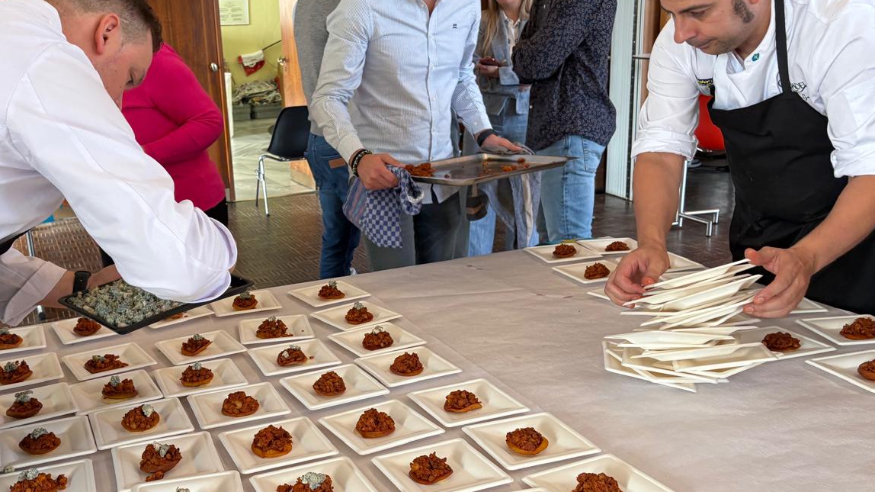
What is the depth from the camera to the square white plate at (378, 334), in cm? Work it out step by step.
Edge pixels: (328, 337), (425, 342)
Physical span across the line of sight ~ 22.7 cm
Span in the image = sqrt((425 - 328)**2 + (342 - 337)**2) = 97 px
Focal length ~ 850 px
Distance from the camera = focal length * physical span / span in the image = 850 * 22.7 / 97 = 198.9 cm
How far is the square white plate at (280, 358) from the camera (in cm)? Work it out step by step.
Edge pixels: (255, 364), (331, 351)
Physical span across the line of sight ~ 17.5 cm
Span in the image = sqrt((331 - 255)**2 + (364 - 351)**2) = 77 px
Distance from the camera = focal length * physical span / span in the image = 850 * 17.5 / 77 = 193.2 cm
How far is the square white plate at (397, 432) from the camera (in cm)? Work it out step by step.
Edge pixels: (319, 419), (443, 431)
Physical span across the line of sight ~ 22.8 cm
Span in the image = sqrt((443 - 319)**2 + (431 - 419)**2) = 125 px
Distance from the camera = focal length * physical span / span in the image = 850 * 22.8 / 125 = 155.0 cm
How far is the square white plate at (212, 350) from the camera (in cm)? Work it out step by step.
Edge pixels: (162, 353), (236, 340)
Physical span across the line of sight ~ 18.0 cm
Span in the image = sqrt((236 - 162)**2 + (353 - 340)**2) = 75 px
Distance from the camera = focal length * physical span / span in the image = 850 * 18.0 / 75 = 204.0 cm
